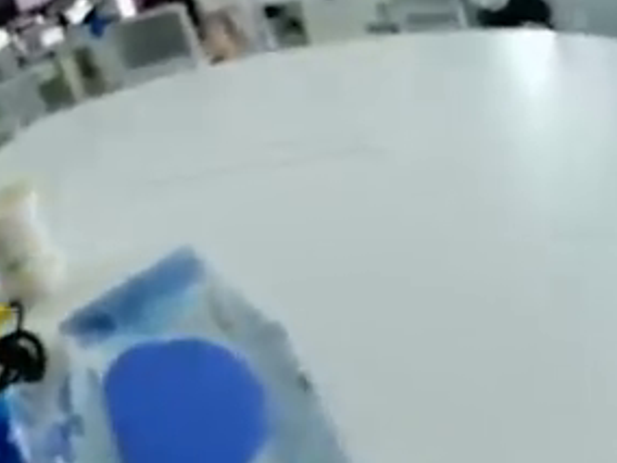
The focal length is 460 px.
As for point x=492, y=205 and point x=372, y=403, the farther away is point x=492, y=205.
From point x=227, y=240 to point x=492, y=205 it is 20.7 cm.
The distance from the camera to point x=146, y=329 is 25.4 cm.
